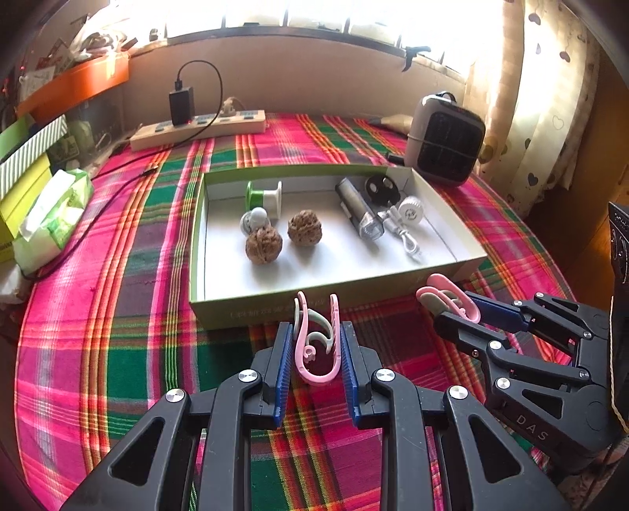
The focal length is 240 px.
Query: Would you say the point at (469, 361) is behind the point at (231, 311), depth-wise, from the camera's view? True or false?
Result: True.
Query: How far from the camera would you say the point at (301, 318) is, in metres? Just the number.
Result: 0.125
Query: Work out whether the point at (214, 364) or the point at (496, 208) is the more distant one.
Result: point at (496, 208)
